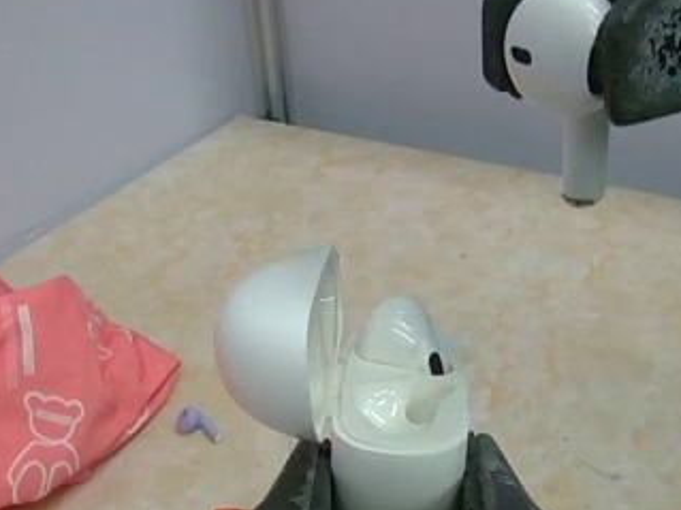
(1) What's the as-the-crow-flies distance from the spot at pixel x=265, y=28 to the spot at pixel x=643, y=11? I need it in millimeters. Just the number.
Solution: 880
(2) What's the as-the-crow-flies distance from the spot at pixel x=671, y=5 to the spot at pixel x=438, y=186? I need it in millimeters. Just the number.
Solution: 693
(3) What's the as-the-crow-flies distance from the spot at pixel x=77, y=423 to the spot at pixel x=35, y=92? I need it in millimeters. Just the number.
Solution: 357
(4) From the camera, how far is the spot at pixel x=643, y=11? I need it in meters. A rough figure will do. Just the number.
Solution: 0.09
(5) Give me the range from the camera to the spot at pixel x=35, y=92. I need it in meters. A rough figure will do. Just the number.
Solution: 0.73
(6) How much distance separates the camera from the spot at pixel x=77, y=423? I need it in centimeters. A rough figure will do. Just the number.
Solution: 47
